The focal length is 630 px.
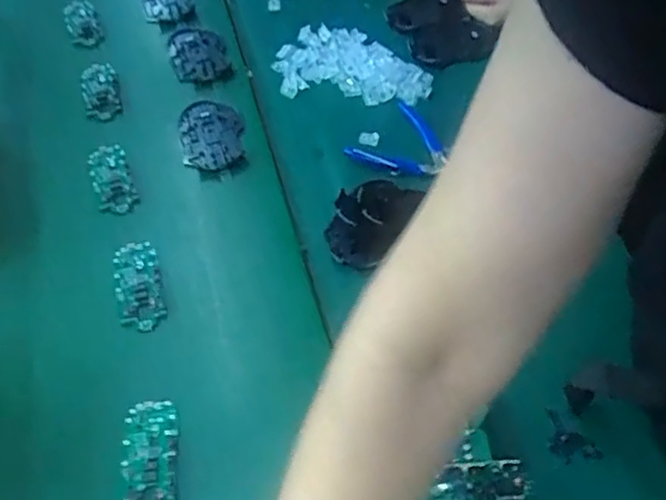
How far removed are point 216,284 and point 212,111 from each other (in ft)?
0.779

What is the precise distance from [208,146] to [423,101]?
0.839 ft

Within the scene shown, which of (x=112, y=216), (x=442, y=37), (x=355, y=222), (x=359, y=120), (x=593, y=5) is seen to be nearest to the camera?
(x=593, y=5)

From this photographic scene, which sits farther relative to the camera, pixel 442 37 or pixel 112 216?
pixel 442 37

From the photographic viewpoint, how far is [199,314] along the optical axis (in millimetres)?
600

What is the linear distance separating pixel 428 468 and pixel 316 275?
0.339 metres

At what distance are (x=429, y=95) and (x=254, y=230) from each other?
268mm

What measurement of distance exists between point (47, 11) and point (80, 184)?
0.312m

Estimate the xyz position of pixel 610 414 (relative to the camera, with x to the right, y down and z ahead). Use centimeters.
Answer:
(21.9, 13.0, 51.8)

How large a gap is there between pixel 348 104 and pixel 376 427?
19.76 inches

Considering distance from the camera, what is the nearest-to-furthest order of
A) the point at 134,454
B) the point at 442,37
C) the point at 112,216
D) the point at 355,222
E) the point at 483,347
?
the point at 483,347 → the point at 134,454 → the point at 355,222 → the point at 112,216 → the point at 442,37

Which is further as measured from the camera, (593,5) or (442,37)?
(442,37)

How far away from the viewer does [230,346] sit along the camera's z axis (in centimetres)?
62.5

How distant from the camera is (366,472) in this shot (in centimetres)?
32.4

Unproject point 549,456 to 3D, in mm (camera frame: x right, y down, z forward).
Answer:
(172, 165, 519)

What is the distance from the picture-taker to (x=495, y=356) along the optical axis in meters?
0.307

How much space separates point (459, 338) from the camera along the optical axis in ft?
0.995

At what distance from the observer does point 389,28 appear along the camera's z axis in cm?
83.3

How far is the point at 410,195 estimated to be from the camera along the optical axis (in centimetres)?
61.7

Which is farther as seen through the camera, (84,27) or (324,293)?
(84,27)

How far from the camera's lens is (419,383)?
1.038 ft

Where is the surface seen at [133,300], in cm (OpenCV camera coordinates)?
(-19.1, 4.8, 59.6)

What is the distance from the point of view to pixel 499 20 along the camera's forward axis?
0.846 metres
